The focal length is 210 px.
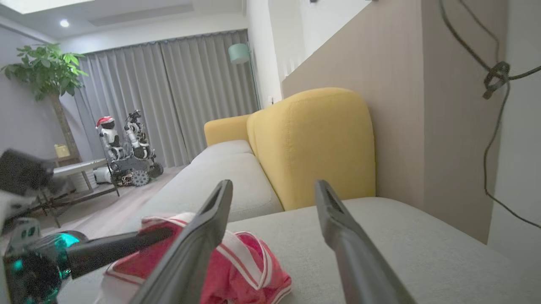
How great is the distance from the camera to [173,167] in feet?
11.738

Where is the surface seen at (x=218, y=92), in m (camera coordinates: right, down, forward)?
(-0.893, -1.315, 3.579)

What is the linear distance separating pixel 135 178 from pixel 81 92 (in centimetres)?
195.9

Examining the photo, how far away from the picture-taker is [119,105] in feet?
11.122

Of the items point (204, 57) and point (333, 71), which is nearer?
point (333, 71)

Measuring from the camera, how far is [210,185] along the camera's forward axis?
2.861 feet

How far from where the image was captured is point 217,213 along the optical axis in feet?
0.285

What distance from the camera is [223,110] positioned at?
365.0cm

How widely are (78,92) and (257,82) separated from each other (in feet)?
9.443

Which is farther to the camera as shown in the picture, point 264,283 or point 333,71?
point 333,71

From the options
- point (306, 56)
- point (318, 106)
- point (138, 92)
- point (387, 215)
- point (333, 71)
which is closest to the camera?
point (387, 215)

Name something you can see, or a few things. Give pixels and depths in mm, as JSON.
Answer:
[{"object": "garment", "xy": [249, 270], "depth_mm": 246}, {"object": "yellow cushion", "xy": [312, 143], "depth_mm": 622}]

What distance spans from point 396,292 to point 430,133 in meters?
0.581

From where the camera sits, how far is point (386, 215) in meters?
0.450

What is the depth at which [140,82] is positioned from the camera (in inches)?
132.82

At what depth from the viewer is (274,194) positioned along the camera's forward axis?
81.0cm

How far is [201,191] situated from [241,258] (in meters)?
0.631

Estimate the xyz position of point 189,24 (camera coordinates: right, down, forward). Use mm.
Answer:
(-1304, -2322, 3281)
